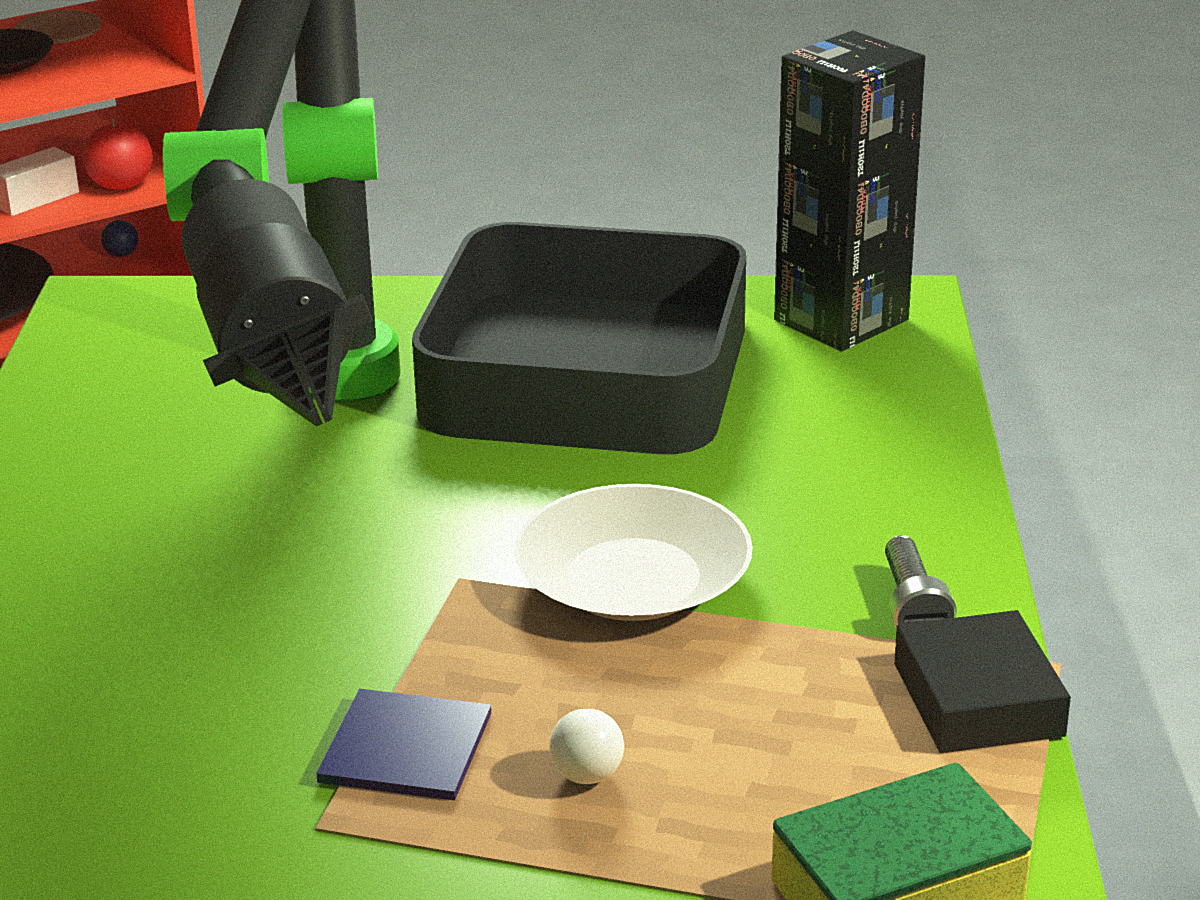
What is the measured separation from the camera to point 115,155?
244.1cm

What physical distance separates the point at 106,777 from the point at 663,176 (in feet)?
7.629

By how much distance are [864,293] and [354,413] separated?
380mm

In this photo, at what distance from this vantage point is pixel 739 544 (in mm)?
1404

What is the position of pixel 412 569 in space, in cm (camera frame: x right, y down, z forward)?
(-11.8, 7.5, 142.7)

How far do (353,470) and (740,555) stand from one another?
29.2 centimetres

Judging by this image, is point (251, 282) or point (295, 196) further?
point (295, 196)

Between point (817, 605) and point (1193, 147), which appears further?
point (1193, 147)

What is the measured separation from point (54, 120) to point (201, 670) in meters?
1.472

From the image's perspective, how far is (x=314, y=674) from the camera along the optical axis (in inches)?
52.52

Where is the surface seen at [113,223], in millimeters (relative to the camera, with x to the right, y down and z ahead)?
(-562, -261, 2621)

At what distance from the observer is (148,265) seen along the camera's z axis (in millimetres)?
2621

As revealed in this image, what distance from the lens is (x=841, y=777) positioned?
4.078ft

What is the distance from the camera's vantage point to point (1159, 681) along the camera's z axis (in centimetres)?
235.8

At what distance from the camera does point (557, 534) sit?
143.1 centimetres

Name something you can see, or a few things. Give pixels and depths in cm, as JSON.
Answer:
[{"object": "box", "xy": [847, 187], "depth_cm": 159.8}]

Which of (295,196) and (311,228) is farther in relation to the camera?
(295,196)

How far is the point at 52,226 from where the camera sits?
2410 mm
